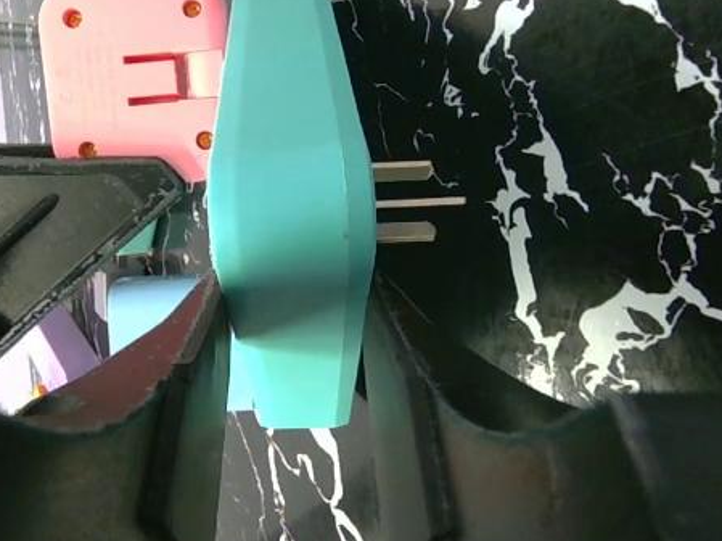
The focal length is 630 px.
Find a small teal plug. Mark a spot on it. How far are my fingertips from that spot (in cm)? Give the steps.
Where the fingertips would meet: at (298, 285), depth ≈ 14.9 cm
Small teal plug: at (290, 187), depth ≈ 12.0 cm
Forward = object depth - fingertip depth = 12.0 - 14.9 = -2.9 cm
Right of the fingertips ≈ -0.1 cm
Down from the fingertips ≈ -2.2 cm
Total distance = √(forward² + right² + down²) = √((-2.9)² + (-0.1)² + (-2.2)²) = 3.6 cm
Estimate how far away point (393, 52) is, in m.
0.198
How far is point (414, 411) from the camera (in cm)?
8.0
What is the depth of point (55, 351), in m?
0.527
